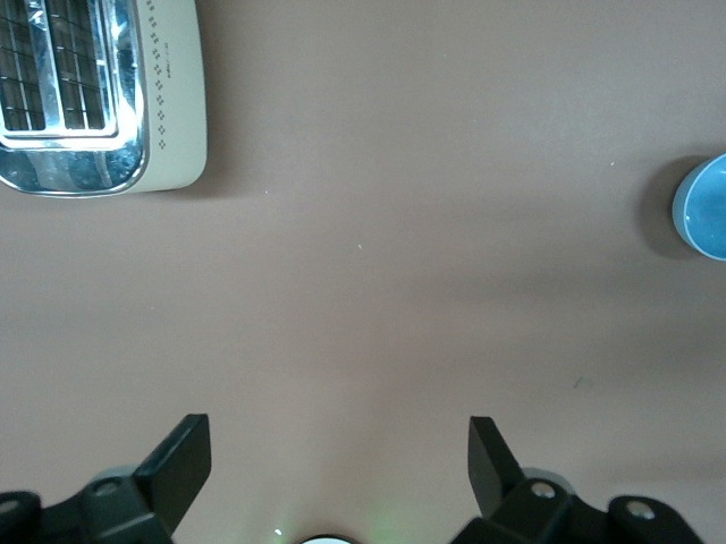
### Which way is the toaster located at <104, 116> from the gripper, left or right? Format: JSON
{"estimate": "left"}

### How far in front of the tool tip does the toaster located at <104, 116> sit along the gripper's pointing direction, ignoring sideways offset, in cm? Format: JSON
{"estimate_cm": 23.9}

